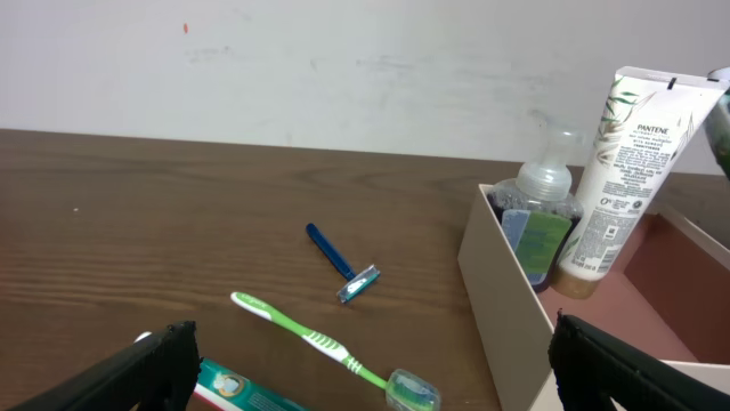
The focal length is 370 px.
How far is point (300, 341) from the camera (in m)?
0.288
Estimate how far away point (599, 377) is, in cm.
7.7
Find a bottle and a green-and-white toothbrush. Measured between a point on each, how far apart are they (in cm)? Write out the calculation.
Bottle: at (538, 211), depth ≈ 30.5 cm
Green-and-white toothbrush: at (412, 394), depth ≈ 24.0 cm
Difference across the image ≈ 16.3 cm
Depth difference = 30.5 - 24.0 = 6.5 cm
Total distance = sqrt(difference across the image^2 + depth difference^2) = sqrt(16.3^2 + 6.5^2) = 17.5 cm
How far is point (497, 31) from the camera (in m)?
0.534
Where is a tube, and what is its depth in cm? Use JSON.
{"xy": [659, 103], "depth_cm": 27.7}
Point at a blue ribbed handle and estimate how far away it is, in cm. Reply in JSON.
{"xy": [317, 238], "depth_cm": 39.0}
